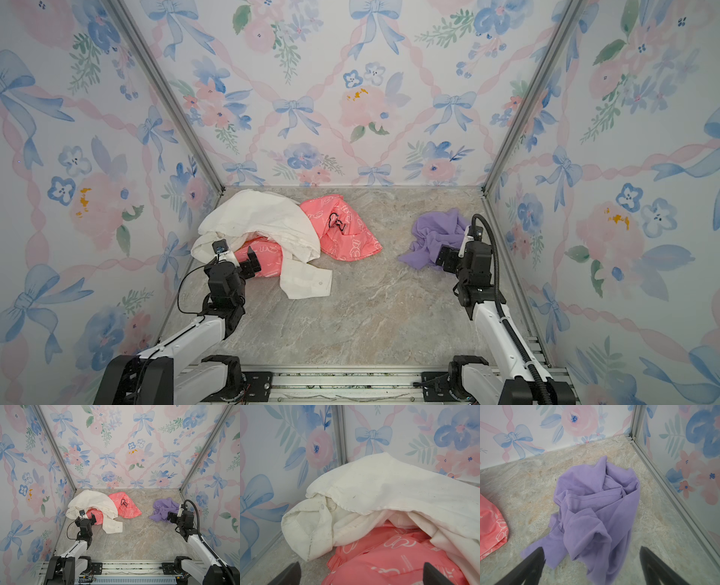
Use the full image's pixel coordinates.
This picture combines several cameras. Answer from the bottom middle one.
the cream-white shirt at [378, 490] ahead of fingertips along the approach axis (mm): 198
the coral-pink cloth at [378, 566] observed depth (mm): 121
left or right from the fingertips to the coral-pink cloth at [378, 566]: right
